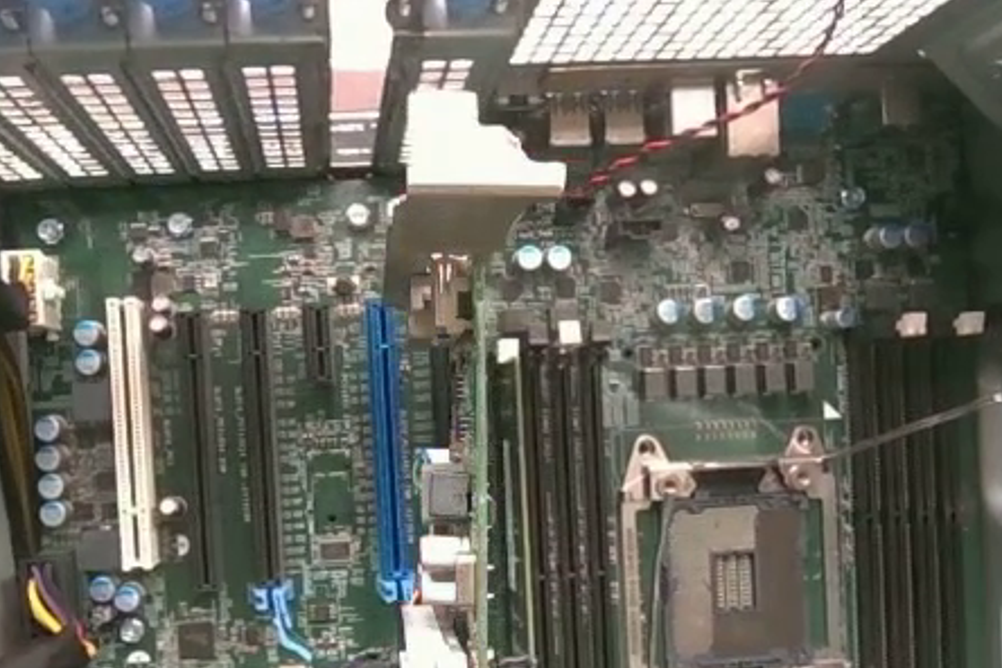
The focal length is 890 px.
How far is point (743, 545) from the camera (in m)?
0.303
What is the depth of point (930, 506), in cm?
30.7
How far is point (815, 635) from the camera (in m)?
0.306
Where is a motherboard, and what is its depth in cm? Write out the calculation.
Location: (678, 319)
Opposite edges: (41, 489), (969, 473)
Apparent size = √((969 - 41)² + (489 - 473)²) = 928 px
True size ≈ 31.6 cm
Depth = focal length · true size / apparent size = 890 · 31.6 / 928 = 30.3 cm
